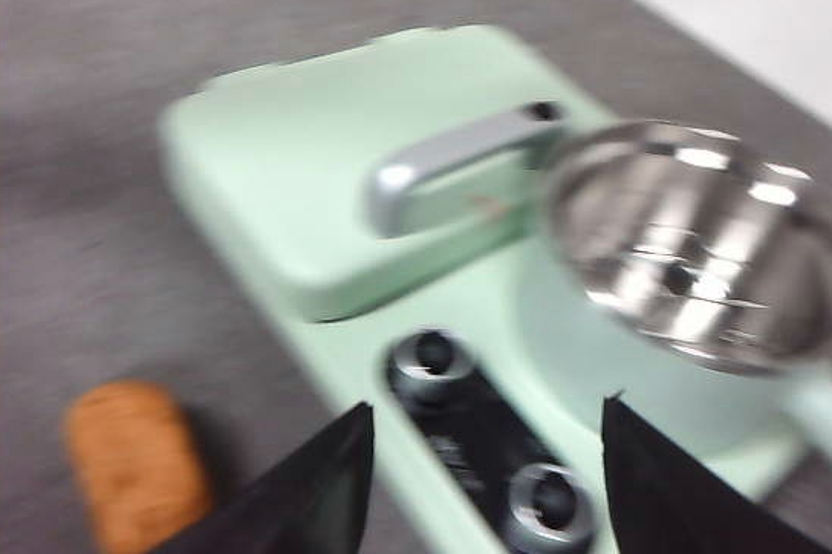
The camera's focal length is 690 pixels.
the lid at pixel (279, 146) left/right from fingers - Left by 12 cm.
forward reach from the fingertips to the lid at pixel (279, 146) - 28 cm.
